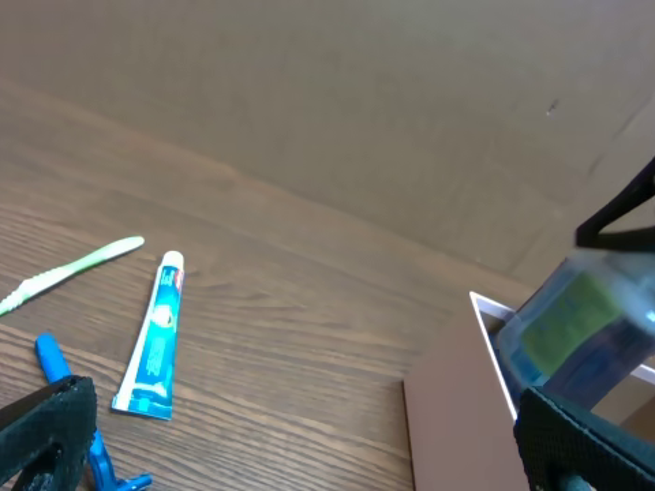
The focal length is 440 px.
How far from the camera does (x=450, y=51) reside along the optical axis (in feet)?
1.714

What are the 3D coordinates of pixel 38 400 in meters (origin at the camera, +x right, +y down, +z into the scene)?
(-0.052, 0.028, 0.076)

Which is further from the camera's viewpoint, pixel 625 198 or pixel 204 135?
pixel 204 135

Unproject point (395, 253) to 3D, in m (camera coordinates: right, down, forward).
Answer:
(0.087, 0.010, 0.585)

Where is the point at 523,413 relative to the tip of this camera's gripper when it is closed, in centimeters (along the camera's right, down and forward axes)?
(4.8, 0.2, 0.1)

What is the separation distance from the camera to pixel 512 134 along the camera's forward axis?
57.3 centimetres

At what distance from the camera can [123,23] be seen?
50.5cm

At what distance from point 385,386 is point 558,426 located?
0.294 m

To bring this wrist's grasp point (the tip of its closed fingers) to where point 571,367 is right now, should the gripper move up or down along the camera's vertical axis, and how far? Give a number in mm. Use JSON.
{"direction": "down", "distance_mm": 36}

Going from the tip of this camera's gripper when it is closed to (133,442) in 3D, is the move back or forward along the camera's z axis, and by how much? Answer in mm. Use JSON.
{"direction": "forward", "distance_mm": 143}

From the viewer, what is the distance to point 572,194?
2.019ft

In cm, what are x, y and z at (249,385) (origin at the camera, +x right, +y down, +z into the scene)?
(-5.5, 9.7, 30.6)

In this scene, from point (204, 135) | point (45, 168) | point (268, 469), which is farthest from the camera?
point (204, 135)

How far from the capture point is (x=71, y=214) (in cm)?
37.2

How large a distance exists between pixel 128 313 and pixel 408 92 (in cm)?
41.0

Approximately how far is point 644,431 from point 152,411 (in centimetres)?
37.5

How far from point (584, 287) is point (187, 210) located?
35.8cm

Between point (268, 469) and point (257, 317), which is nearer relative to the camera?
point (268, 469)

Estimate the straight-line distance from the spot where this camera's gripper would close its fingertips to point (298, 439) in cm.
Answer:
21.3

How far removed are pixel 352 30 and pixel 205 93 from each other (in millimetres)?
193

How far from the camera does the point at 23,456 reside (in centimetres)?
7.0

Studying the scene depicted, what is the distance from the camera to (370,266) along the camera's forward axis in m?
0.524

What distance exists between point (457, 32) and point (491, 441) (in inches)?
17.53

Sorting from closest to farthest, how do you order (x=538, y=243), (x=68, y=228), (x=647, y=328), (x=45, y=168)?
(x=647, y=328) < (x=68, y=228) < (x=45, y=168) < (x=538, y=243)

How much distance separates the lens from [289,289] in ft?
1.372

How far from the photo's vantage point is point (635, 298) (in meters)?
0.242

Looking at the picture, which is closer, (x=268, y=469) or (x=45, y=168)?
(x=268, y=469)
